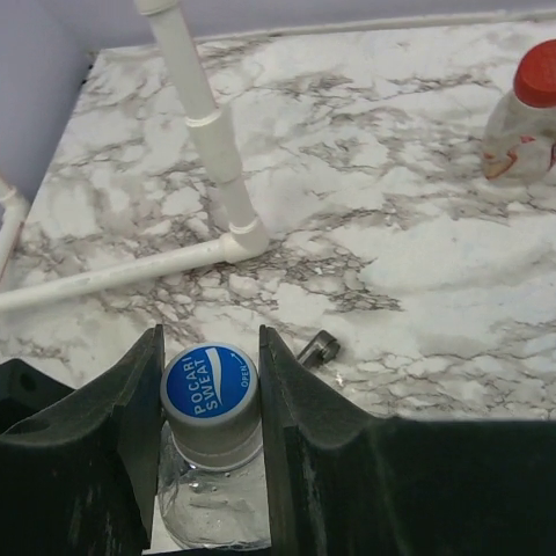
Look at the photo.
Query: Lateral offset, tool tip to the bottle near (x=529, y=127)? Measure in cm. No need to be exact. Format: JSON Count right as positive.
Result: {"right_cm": 24}
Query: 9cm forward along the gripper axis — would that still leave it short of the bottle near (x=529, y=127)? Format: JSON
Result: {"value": true}
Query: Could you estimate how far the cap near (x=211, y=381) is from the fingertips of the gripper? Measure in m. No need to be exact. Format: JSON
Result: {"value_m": 0.02}
